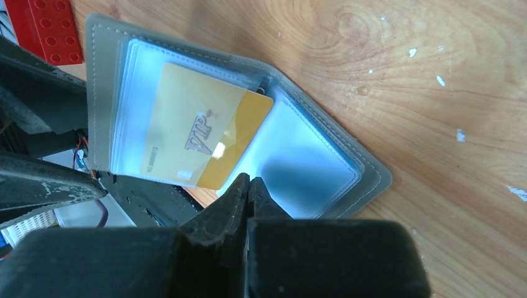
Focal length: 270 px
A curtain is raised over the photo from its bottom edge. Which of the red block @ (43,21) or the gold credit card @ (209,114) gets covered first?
the gold credit card

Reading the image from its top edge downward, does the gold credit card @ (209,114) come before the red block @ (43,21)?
no

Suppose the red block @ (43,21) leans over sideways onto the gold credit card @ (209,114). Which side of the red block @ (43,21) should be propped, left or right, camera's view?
right

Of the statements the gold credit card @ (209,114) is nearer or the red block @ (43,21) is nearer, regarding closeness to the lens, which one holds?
the gold credit card is nearer

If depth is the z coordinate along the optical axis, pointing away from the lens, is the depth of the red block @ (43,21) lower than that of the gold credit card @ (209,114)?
no

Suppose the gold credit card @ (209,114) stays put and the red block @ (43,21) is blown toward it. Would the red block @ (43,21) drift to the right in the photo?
yes

